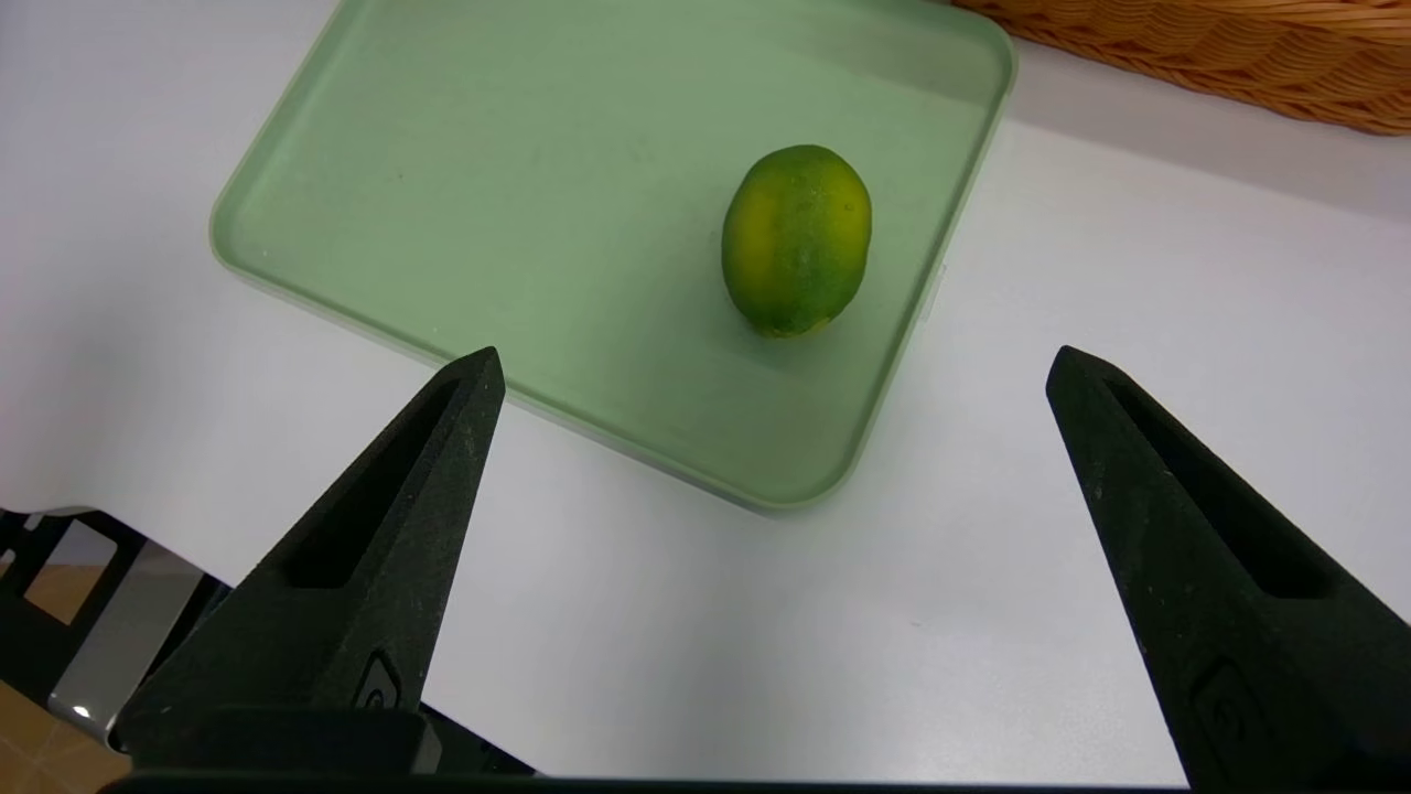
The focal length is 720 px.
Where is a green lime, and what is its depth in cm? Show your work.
Position in the image: (797, 239)
Opposite edges: (790, 337), (801, 145)
Size in pixels = √((801 - 790)² + (337 - 145)²) = 192 px
Real size ≈ 8.1 cm
Distance = focal length · real size / size in pixels = 720 · 8.1 / 192 = 30.4 cm
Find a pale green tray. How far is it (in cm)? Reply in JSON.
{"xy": [529, 188], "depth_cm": 38.3}
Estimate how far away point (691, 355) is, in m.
0.34
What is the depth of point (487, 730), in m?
0.32
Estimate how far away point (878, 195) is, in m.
0.35
